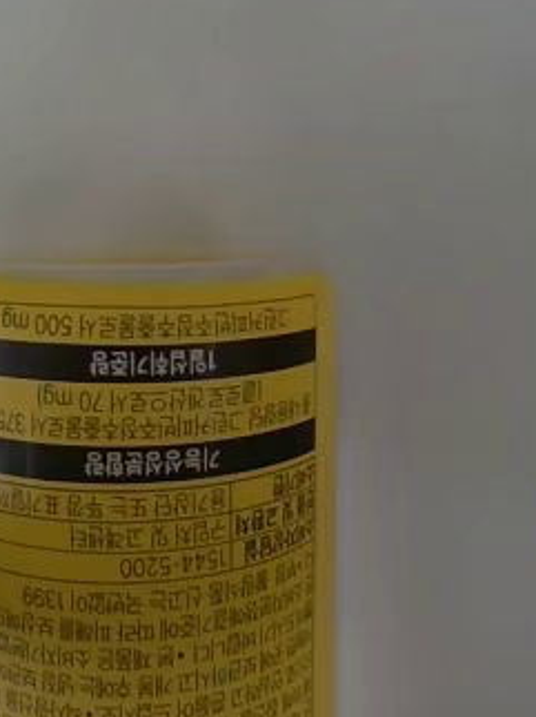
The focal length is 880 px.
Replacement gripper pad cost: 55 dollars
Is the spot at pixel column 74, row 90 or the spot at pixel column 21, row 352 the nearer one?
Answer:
The spot at pixel column 21, row 352
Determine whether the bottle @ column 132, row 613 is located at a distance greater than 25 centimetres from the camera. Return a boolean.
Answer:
False
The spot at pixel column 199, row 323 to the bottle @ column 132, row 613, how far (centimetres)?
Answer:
3.9 centimetres
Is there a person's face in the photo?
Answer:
No, there isn't.
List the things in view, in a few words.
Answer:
A yellow labelled container, plain grey surface
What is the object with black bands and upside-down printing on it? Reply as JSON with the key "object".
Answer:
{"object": "yellow container, likely a drink bottle or can"}
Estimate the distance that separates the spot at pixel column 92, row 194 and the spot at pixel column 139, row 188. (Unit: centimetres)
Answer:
0.9 centimetres
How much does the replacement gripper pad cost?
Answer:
The replacement gripper pad costs 55 dollars.
